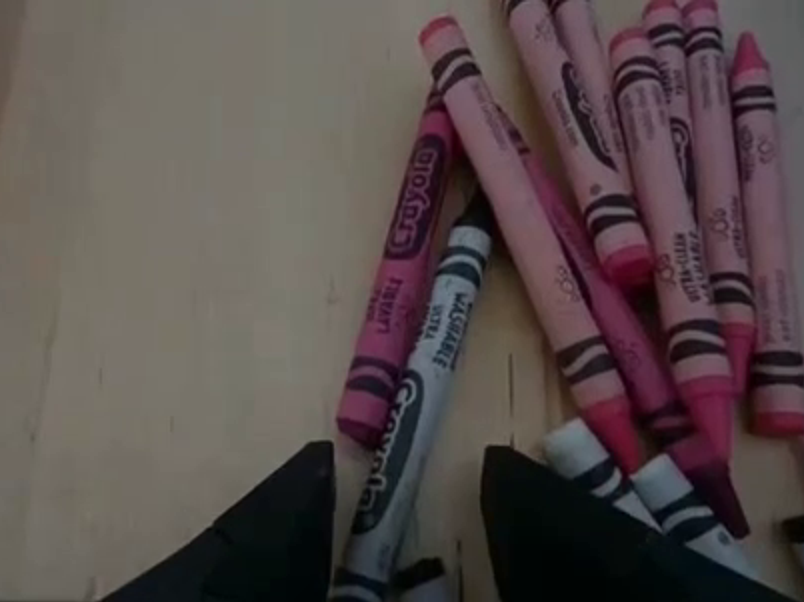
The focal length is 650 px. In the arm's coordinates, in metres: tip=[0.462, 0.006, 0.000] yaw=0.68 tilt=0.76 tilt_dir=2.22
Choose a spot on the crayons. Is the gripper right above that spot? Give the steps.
Crayons: at (589, 239)
Going straight down, the gripper lands at: (414, 478)
Error right in the image ≈ 0.033 m
Error up in the image ≈ 0.043 m
Image right, in the arm's axes = (cos(yaw), sin(yaw)) = (cos(0.68), sin(0.68)) = (0.778, 0.629)
Image up, in the arm's axes = (-sin(yaw), cos(yaw)) = (-0.629, 0.778)
Move = error right × image right + error up × image up = 0.033 × (0.778, 0.629) + 0.043 × (-0.629, 0.778) = (-0.001, 0.054) m
Goal = tip + move = (0.462, 0.006) + (-0.001, 0.054) = (0.461, 0.060) m
Distance to move = √((-0.001)² + 0.054²) = 0.054 m
Lined up (within 0.02 m)? 0.054 ≥ 0.02, so no
